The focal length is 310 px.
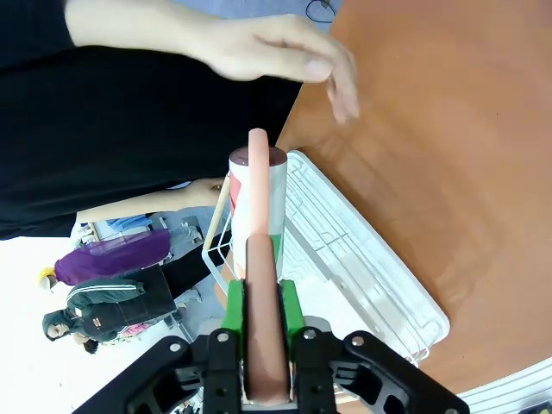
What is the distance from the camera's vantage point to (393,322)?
1.312 feet

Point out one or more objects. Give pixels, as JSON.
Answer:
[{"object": "lint roller", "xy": [258, 193]}]

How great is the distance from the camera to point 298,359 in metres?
0.104

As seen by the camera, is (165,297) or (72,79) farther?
(165,297)

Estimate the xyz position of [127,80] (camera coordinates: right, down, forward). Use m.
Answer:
(-0.204, -0.183, 0.366)

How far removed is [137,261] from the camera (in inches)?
84.38

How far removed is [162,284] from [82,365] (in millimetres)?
3383

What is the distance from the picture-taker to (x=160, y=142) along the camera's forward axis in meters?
0.452

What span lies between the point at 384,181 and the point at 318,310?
215 mm

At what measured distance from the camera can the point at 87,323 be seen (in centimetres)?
187.1

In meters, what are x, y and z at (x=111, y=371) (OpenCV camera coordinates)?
(-2.638, 2.505, 4.072)

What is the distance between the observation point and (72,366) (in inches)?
146.36

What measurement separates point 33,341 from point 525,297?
5.347 metres

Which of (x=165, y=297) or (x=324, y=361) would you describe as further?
(x=165, y=297)

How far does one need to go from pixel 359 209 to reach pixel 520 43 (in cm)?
35.6

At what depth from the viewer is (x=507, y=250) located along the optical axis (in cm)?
32.8

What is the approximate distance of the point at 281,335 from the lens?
131 millimetres

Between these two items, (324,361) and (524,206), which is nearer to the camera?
(324,361)
